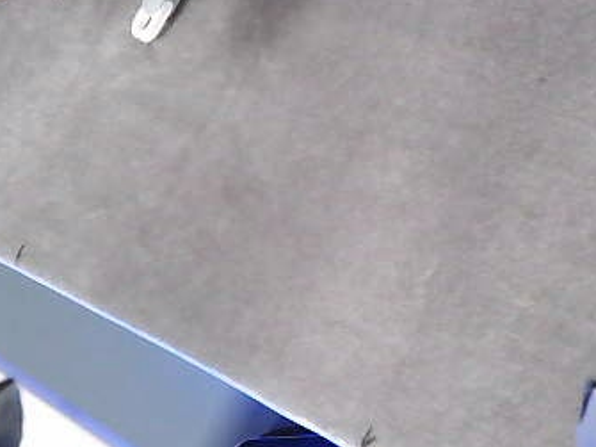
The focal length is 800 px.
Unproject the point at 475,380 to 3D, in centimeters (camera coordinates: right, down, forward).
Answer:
(6.8, 6.0, 30.5)

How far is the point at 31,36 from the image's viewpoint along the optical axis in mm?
467

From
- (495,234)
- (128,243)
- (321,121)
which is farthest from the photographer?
(128,243)

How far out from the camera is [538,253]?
310mm

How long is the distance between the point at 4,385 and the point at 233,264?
9.56 inches

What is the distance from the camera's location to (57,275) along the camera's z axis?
40.7cm

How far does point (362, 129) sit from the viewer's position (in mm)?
359

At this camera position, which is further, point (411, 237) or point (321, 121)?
point (321, 121)

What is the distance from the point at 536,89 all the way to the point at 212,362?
181mm

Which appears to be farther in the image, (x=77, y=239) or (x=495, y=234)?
(x=77, y=239)

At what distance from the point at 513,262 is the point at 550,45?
0.305 feet

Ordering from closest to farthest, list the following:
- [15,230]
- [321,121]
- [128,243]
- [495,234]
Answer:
[495,234], [321,121], [128,243], [15,230]

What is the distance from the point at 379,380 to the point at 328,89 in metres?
0.14

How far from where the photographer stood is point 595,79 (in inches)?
12.62

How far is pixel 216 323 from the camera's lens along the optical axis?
1.183ft

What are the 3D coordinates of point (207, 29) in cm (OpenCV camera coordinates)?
(-4.6, -9.9, 41.3)

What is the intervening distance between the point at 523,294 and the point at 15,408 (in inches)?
8.91

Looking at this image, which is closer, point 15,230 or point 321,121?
point 321,121

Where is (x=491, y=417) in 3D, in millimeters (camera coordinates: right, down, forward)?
(73, 73, 299)

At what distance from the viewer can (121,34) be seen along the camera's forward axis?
0.44m

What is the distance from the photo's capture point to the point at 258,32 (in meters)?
0.40

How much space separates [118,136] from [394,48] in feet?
0.49

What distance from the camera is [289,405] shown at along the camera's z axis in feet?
1.10
